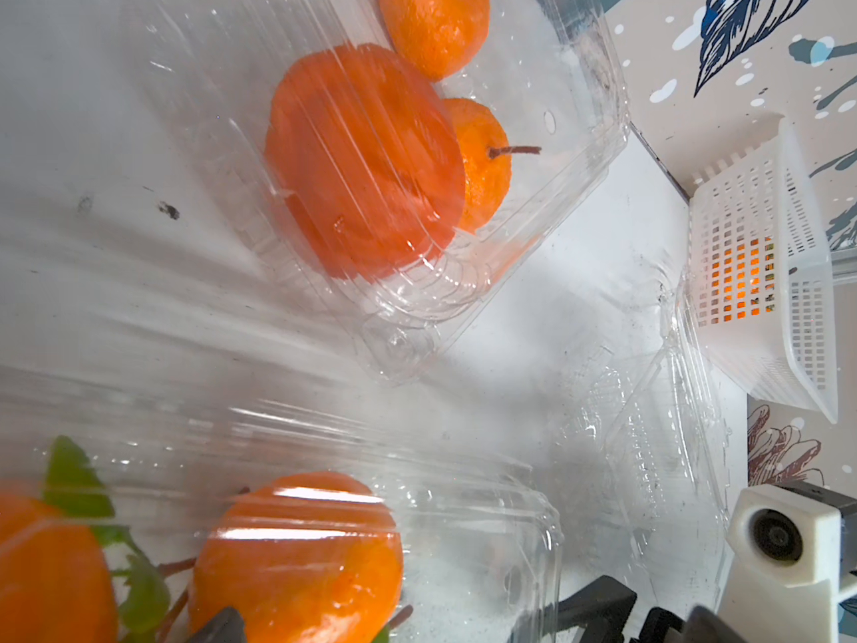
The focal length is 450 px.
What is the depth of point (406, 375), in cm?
23.3
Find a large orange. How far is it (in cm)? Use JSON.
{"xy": [362, 142], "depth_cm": 14.6}
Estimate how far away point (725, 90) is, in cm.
46.3
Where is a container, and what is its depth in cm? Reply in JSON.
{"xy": [327, 187], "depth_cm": 14.8}
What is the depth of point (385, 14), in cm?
22.7
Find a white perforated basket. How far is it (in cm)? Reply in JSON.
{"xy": [757, 237], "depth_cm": 47.1}
